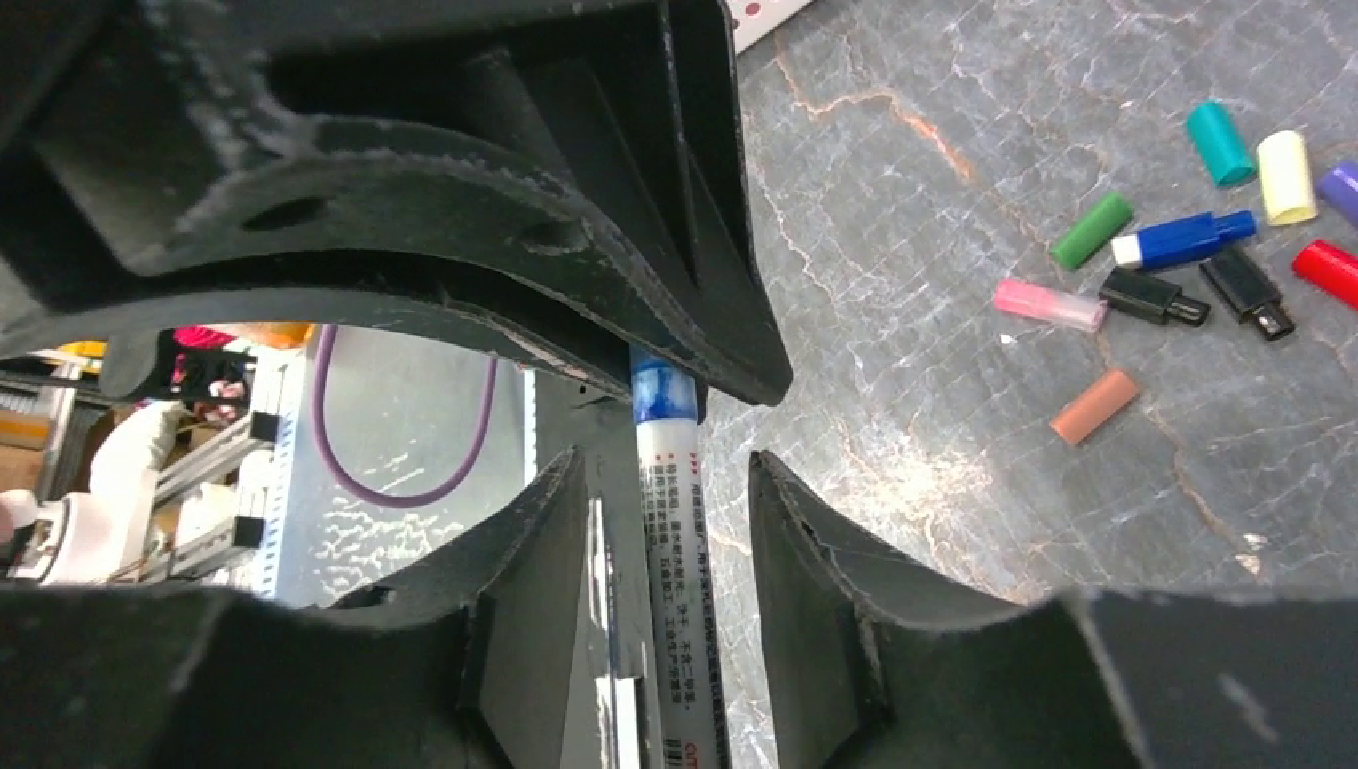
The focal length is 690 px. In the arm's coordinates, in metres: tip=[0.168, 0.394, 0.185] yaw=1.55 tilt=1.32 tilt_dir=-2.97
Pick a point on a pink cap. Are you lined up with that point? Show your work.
Pink cap: pixel (1072, 311)
Spot straight below the gripper: (668, 464)
Error right in the image: about 0.069 m
Error up in the image: about 0.083 m
Image right, in the arm's axes = (cos(yaw), sin(yaw)) = (cos(1.55), sin(1.55)) = (0.021, 1.000)
Image up, in the arm's axes = (-sin(yaw), cos(yaw)) = (-1.000, 0.021)
Move = error right * image right + error up * image up = 0.069 * (0.021, 1.000) + 0.083 * (-1.000, 0.021) = (-0.082, 0.071) m
Target = tip + move = (0.168, 0.394) + (-0.082, 0.071) = (0.086, 0.465) m
Distance to move = sqrt((-0.082)^2 + 0.071^2) = 0.108 m
Lined up (within 0.02 m)? 0.108 >= 0.02, so no
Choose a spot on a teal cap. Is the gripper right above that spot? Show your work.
Teal cap: pixel (1229, 161)
Spot straight below the gripper: (668, 464)
Error right in the image: about 0.127 m
Error up in the image: about 0.126 m
Image right, in the arm's axes = (cos(yaw), sin(yaw)) = (cos(1.55), sin(1.55)) = (0.021, 1.000)
Image up, in the arm's axes = (-sin(yaw), cos(yaw)) = (-1.000, 0.021)
Move = error right * image right + error up * image up = 0.127 * (0.021, 1.000) + 0.126 * (-1.000, 0.021) = (-0.123, 0.130) m
Target = tip + move = (0.168, 0.394) + (-0.123, 0.130) = (0.045, 0.524) m
Distance to move = sqrt((-0.123)^2 + 0.130^2) = 0.179 m
Lined up (within 0.02 m)? 0.179 >= 0.02, so no
